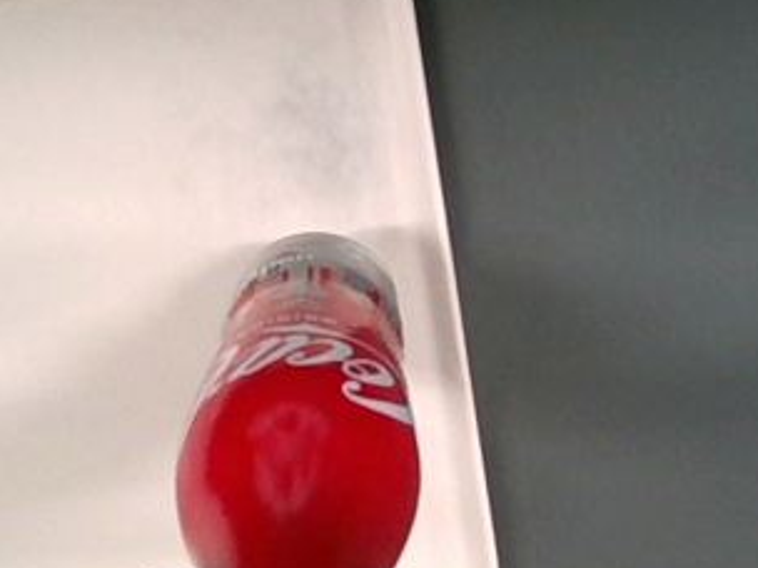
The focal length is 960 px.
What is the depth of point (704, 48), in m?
0.316
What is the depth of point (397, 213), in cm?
33.2
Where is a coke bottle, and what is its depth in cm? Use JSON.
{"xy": [295, 454], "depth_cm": 17.6}
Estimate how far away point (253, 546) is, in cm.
16.4
